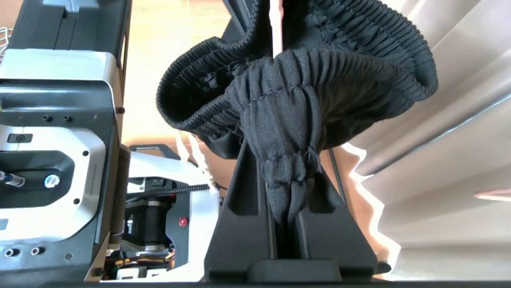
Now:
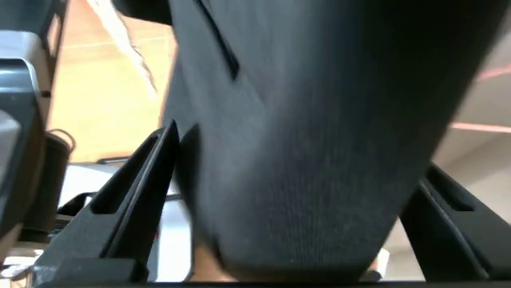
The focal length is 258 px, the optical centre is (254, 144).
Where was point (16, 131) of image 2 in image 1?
[104, 152]
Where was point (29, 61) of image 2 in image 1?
[108, 82]
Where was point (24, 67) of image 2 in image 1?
[105, 88]
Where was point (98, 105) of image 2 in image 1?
hidden
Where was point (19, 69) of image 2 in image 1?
[100, 89]
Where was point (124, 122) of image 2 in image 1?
[149, 106]
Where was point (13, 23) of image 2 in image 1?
[91, 42]
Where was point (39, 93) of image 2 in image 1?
[115, 110]
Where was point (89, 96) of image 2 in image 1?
hidden
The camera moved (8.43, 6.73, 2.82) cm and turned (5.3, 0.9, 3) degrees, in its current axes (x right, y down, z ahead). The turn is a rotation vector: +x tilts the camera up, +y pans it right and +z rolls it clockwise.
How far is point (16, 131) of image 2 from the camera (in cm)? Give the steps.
Same point in image 1: (104, 152)
Lens distortion: small
Corrected for the turn = (104, 152) rotated by (-5.3, -0.9, -3) degrees = (98, 184)
Disparity in x = 98 − 16 = 82 px
Pixels from centre = 98 − 254 = -156 px
Depth = (focal length × move right − pixels from centre × move ahead) / disparity = (258 × 8.43 − (-156) × 2.82) / 82 = (2174.94 − (-439.92)) / 82 = 2614.86 / 82 = 31.9 cm
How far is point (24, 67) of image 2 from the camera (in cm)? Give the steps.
Same point in image 1: (105, 88)
Lens distortion: small
Corrected for the turn = (105, 88) rotated by (-5.3, -0.9, -3) degrees = (100, 120)
Disparity in x = 100 − 24 = 76 px
Pixels from centre = 100 − 254 = -154 px
Depth = (focal length × move right − pixels from centre × move ahead) / disparity = (258 × 8.43 − (-154) × 2.82) / 76 = (2174.94 − (-434.28)) / 76 = 2609.22 / 76 = 34.3 cm
